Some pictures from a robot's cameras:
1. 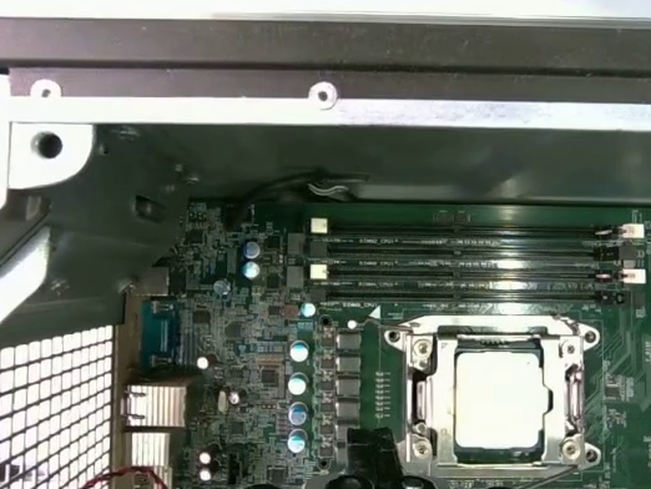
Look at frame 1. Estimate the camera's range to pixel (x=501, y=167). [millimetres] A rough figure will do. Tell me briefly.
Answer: The distance between the lens and pixel (x=501, y=167) is 179 mm.
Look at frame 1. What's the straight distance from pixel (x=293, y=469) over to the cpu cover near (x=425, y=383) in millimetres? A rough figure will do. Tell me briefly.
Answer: Pixel (x=293, y=469) and the cpu cover near (x=425, y=383) are 74 mm apart.
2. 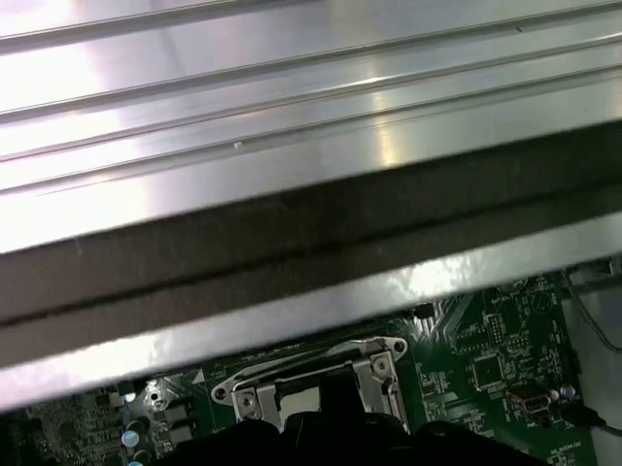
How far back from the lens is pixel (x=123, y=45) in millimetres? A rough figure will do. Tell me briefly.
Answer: The z-distance from the camera to pixel (x=123, y=45) is 211 mm.
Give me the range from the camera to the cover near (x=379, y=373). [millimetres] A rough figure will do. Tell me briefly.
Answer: From the lens, the cover near (x=379, y=373) is about 195 mm away.
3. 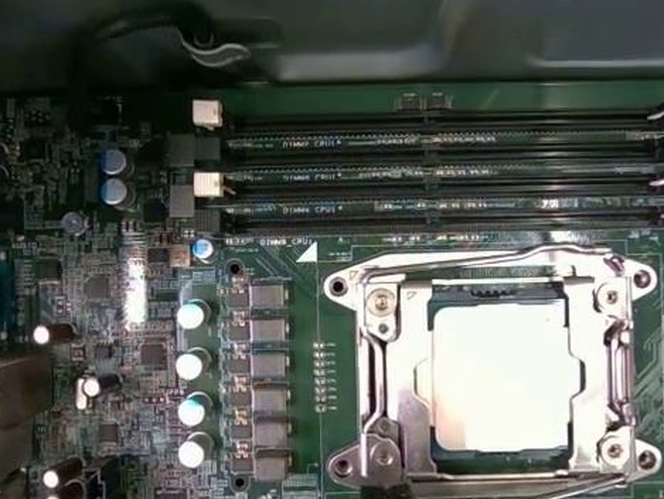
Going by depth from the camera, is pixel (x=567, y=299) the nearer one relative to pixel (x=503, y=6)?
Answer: no
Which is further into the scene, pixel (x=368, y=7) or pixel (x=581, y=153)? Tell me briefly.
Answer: Between pixel (x=368, y=7) and pixel (x=581, y=153), the one lying at greater depth is pixel (x=581, y=153).
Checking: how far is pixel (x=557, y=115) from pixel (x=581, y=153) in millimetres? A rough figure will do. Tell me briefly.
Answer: The estimated distance from pixel (x=581, y=153) to pixel (x=557, y=115) is 14 mm.
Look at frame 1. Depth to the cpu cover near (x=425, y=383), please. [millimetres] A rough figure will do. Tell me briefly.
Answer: From the lens, the cpu cover near (x=425, y=383) is about 225 mm away.
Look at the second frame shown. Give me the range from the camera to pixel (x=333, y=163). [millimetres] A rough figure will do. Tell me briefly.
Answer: Pixel (x=333, y=163) lies at roughly 229 mm from the camera.
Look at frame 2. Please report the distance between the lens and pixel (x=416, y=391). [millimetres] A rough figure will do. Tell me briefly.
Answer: The estimated depth of pixel (x=416, y=391) from the camera is 203 mm.
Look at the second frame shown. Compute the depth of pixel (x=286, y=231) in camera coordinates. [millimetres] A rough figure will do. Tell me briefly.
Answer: Pixel (x=286, y=231) is at a depth of 48 mm.
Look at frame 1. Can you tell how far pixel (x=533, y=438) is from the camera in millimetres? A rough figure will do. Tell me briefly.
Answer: Pixel (x=533, y=438) is at a depth of 223 mm.
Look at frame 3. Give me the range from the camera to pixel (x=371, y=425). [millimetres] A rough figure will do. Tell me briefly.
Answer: Along the camera's viewing axis, pixel (x=371, y=425) is 168 mm out.
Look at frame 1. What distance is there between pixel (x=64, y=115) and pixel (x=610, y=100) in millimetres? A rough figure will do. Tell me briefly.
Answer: Going straight from pixel (x=64, y=115) to pixel (x=610, y=100) covers 100 mm.
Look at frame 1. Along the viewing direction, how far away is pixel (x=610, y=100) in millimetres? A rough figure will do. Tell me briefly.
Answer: Pixel (x=610, y=100) is at a depth of 89 mm.
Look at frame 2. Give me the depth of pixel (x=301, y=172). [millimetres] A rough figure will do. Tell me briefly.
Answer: The range from the camera to pixel (x=301, y=172) is 227 mm.
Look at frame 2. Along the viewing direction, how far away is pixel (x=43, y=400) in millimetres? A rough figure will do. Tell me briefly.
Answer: Pixel (x=43, y=400) has a depth from the camera of 47 mm.
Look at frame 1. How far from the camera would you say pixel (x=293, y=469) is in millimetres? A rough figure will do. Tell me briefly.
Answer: Pixel (x=293, y=469) lies at roughly 229 mm from the camera.
